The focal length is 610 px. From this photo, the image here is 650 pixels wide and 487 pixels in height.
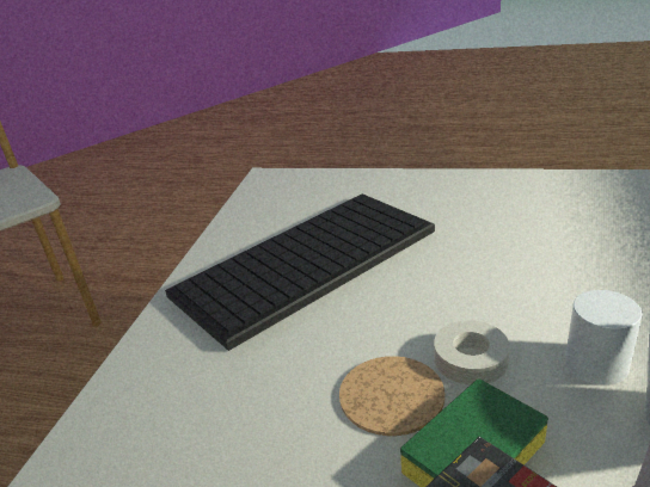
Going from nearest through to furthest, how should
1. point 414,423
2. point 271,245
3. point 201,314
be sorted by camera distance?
point 414,423 < point 201,314 < point 271,245

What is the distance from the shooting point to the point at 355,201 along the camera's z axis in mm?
802

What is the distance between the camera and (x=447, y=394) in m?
0.52

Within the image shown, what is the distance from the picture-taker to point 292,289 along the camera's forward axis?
64.2 cm

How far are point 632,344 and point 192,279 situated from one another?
44.2cm

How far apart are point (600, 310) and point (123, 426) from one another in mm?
413

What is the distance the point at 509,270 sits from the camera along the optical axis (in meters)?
0.66

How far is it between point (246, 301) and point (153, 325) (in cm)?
10.4

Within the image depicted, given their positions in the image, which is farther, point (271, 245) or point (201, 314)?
point (271, 245)

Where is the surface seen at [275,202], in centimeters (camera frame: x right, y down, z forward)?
(-7.0, -5.8, 85.9)

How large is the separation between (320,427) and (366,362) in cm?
8.2

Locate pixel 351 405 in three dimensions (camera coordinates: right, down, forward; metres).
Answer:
(0.023, 0.137, 0.510)

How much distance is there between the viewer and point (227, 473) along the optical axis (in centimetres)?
46.7

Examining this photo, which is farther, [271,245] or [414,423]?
[271,245]

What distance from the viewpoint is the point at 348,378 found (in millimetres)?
537

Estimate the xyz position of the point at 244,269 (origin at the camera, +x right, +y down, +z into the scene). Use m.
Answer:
(-0.092, 0.029, 0.685)

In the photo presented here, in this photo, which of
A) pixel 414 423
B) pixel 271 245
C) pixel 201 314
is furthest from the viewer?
pixel 271 245

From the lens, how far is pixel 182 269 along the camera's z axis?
73.1 cm

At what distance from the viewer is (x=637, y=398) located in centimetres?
49.1

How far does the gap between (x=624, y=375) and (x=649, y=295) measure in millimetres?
133

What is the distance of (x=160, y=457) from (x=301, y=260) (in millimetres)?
275

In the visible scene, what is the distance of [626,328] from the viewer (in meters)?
0.47
